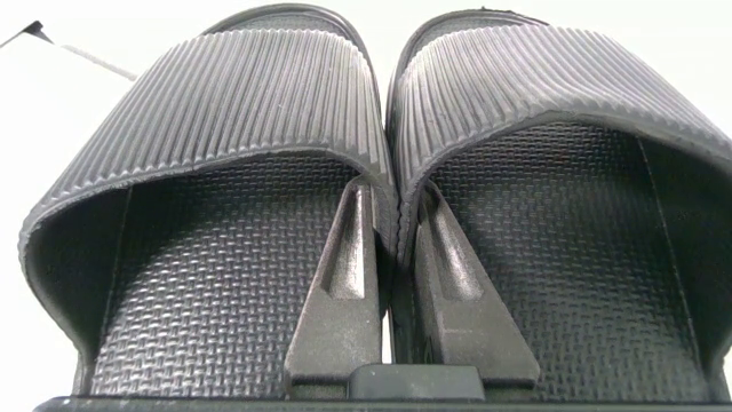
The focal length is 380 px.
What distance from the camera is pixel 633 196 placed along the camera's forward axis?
16.8cm

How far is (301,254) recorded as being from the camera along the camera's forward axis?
0.517 ft

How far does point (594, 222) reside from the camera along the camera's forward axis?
0.545 feet

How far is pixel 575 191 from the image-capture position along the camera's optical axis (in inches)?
6.72

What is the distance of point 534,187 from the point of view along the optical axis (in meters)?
0.173

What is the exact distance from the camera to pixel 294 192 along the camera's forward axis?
0.554ft

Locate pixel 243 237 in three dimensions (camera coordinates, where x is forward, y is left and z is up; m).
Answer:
(0.161, 0.052, -0.014)

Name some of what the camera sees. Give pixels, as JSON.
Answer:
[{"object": "black slippers", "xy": [286, 115]}]

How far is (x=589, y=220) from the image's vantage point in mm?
166

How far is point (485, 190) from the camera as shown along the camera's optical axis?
0.172 m
